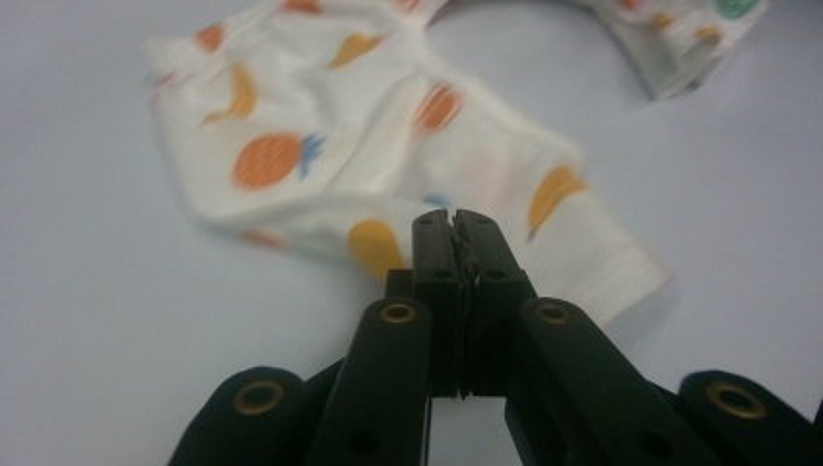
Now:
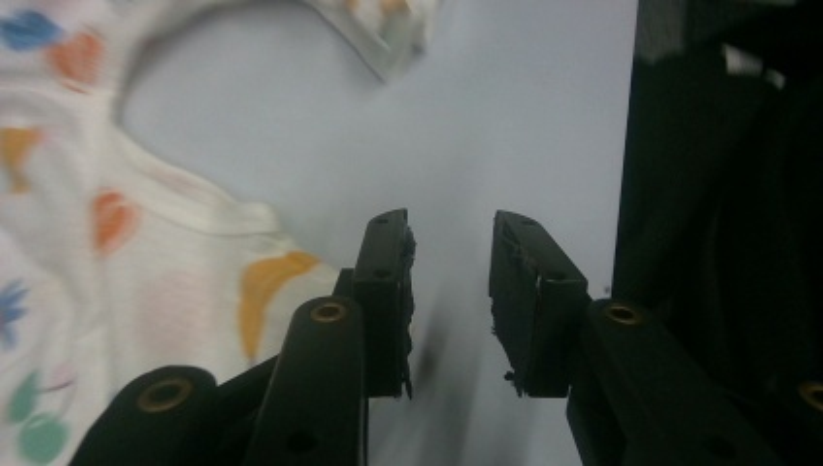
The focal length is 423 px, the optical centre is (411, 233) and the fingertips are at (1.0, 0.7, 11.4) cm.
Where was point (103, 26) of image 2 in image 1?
out of view
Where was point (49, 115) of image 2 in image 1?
[388, 26]
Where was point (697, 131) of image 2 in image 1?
out of view
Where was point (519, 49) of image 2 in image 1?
[798, 113]
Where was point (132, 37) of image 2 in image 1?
out of view
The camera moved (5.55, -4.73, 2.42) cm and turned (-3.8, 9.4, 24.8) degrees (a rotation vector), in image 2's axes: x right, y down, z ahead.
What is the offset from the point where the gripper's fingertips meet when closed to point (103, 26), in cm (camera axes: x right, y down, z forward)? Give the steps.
In image 1: out of view, so can't triangulate
Estimated depth ≈ 20.5 cm
Right of the camera ≈ -15.1 cm
Down from the camera ≈ -10.2 cm
From the fingertips = (right, down, depth) − fingertips = (-15.1, -10.2, 20.5) − (1.0, 0.7, 11.4) = (-16.1, -10.9, 9.1) cm
Would the fingertips close on that exact spot? no
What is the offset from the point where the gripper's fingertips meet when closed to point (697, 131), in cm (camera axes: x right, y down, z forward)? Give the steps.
In image 1: out of view, so can't triangulate
Estimated depth ≈ 21.0 cm
Right of the camera ≈ 14.4 cm
Down from the camera ≈ -5.2 cm
From the fingertips = (right, down, depth) − fingertips = (14.4, -5.2, 21.0) − (1.0, 0.7, 11.4) = (13.4, -5.9, 9.6) cm
Would the fingertips close on that exact spot? no
